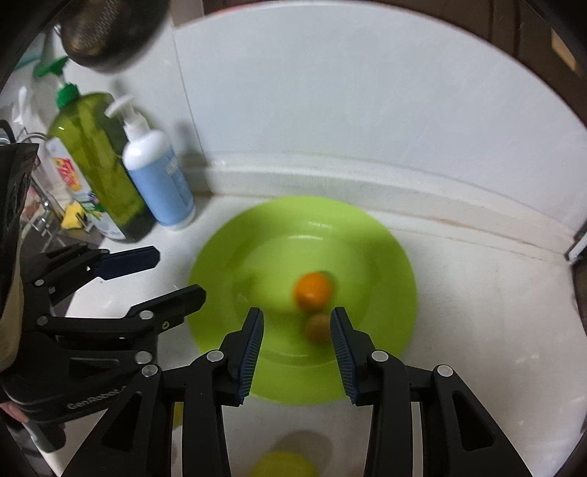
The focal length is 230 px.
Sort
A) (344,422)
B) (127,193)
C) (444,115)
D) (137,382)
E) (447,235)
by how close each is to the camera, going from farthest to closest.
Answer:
(447,235) > (127,193) > (444,115) > (344,422) > (137,382)

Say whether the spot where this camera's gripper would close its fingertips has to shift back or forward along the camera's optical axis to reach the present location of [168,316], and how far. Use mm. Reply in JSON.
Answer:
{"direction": "back", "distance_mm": 26}

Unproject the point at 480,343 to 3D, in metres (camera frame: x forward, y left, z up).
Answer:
(0.167, -0.197, -0.097)

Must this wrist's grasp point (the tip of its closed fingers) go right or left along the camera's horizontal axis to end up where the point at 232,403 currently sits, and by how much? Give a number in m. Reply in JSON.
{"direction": "left", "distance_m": 0.023}

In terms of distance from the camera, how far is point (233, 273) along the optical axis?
0.735 feet

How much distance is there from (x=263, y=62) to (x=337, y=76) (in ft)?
0.247

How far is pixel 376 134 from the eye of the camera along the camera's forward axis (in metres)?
0.212

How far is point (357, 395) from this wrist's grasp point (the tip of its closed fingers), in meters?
0.070

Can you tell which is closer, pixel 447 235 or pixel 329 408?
pixel 329 408

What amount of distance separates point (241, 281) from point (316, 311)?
80 mm

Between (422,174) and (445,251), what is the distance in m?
0.099

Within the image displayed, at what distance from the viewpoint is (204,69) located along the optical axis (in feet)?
0.561

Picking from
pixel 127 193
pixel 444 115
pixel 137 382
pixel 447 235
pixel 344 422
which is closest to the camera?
pixel 137 382

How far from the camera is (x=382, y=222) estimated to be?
0.268m

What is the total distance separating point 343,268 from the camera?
225 millimetres

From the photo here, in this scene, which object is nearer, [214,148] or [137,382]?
[137,382]

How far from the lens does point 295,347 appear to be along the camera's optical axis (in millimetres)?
182

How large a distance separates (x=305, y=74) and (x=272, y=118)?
6.5cm

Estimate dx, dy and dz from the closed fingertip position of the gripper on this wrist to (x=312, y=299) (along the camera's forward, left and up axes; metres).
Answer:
(0.055, -0.012, -0.002)

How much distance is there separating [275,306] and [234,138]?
0.205 metres

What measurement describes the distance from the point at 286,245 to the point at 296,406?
16.1 cm

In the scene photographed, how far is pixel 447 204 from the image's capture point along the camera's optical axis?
0.792 ft

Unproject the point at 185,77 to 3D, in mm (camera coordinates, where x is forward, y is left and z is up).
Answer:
(179, 128, 202)

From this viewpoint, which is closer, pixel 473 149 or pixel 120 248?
pixel 473 149

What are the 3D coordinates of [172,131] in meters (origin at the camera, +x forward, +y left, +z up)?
(0.245, 0.170, 0.166)

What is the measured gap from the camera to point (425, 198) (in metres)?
0.246

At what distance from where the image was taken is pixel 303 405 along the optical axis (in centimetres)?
14.2
